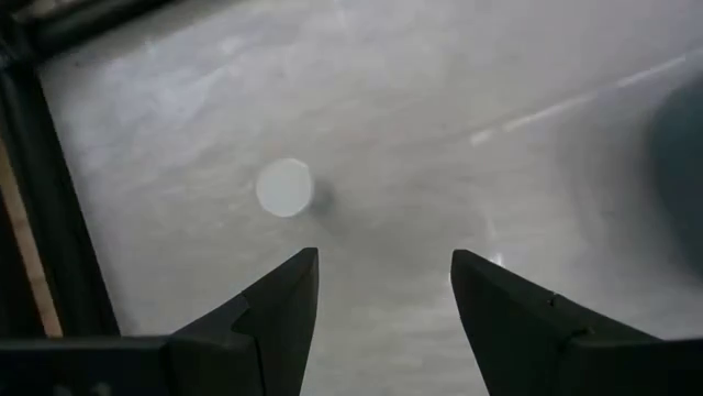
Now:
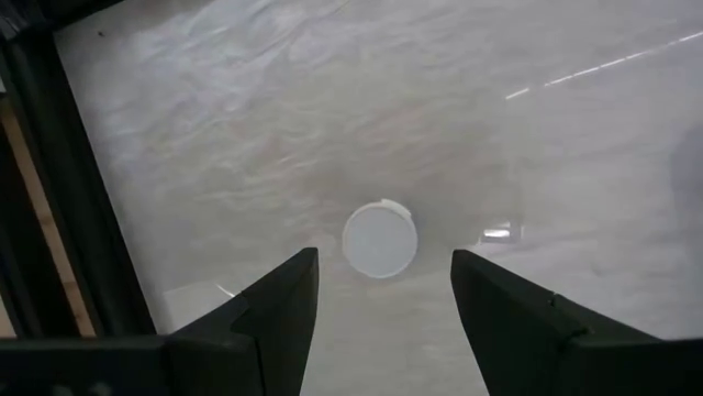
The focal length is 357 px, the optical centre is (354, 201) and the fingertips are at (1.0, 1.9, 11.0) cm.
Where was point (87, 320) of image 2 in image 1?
[52, 315]
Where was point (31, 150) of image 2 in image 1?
[13, 166]
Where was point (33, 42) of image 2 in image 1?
[19, 71]
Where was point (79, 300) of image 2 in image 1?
[47, 296]
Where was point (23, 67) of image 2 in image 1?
[10, 94]
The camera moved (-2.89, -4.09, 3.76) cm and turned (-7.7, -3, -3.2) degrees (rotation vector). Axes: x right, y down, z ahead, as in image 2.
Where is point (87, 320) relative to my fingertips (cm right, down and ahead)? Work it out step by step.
Match in image 1: (52, 315)
Lens distortion: small
Without the rotation = (52, 315) rotated by (7.7, 3, 3.2) degrees = (87, 245)
Shift in y = 245 - 320 = -75 px
Pixels from centre = 245 - 201 = 44 px
Depth = (focal length * move down - pixels from centre * move ahead) / shift = (357 * (-4.09) - 44 * 3.76) / (-75) = (-1460.13 - 165.44) / (-75) = -1625.57 / (-75) = 21.7 cm
Right of the camera: about -16.5 cm
Down from the camera: about 7.3 cm
From the fingertips = (right, down, depth) - fingertips = (-16.5, 7.3, 21.7) - (1.0, 1.9, 11.0) = (-17.5, 5.4, 10.7) cm
Would the fingertips close on that exact spot? no
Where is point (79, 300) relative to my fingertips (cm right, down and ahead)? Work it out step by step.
Match in image 1: (47, 296)
Lens distortion: small
Without the rotation = (47, 296) rotated by (7.7, 3, 3.2) degrees = (81, 228)
Shift in y = 228 - 300 = -72 px
Pixels from centre = 228 - 201 = 27 px
Depth = (focal length * move down - pixels from centre * move ahead) / shift = (357 * (-4.09) - 27 * 3.76) / (-72) = (-1460.13 - 101.52) / (-72) = -1561.65 / (-72) = 21.7 cm
Right of the camera: about -17.0 cm
Down from the camera: about 6.1 cm
From the fingertips = (right, down, depth) - fingertips = (-17.0, 6.1, 21.7) - (1.0, 1.9, 11.0) = (-18.0, 4.2, 10.7) cm
Would the fingertips close on that exact spot? no
